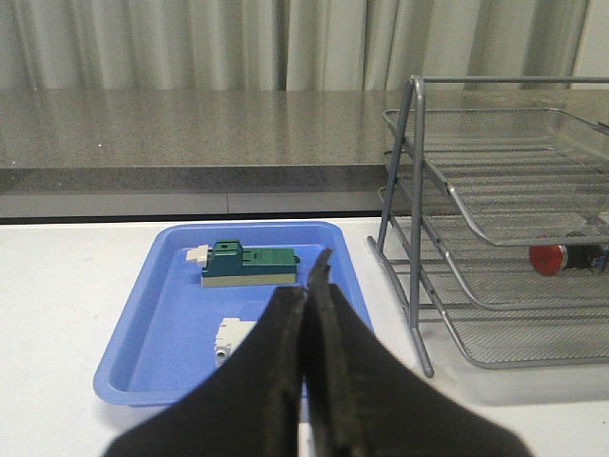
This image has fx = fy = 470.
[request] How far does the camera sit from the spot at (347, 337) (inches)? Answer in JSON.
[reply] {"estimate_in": 3.5}
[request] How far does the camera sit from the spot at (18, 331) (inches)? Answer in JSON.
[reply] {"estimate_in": 20.3}
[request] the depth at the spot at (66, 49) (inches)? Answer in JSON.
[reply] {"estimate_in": 47.8}
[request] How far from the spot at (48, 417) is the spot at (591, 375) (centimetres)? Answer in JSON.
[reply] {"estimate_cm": 50.8}
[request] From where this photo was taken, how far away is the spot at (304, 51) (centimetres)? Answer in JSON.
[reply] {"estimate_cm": 124.6}
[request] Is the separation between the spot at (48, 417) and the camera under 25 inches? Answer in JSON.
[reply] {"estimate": true}
